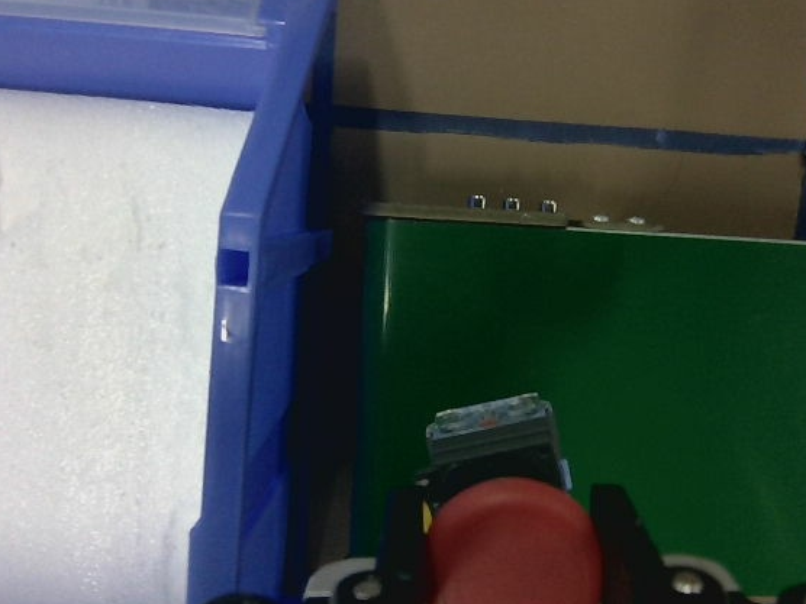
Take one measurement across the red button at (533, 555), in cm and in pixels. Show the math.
True size ≈ 3.4 cm
Endpoints: (429, 555), (599, 555)
Apparent size = 599 - 429 = 170 px
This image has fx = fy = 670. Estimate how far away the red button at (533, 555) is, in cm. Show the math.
Distance = focal length * true size / apparent size = 670 * 3.4 / 170 = 13.4 cm
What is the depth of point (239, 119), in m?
0.296
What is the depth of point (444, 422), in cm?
19.6
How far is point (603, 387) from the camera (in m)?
0.269
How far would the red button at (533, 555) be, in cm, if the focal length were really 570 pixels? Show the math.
Distance = focal length * true size / apparent size = 570 * 3.4 / 170 = 11.4 cm
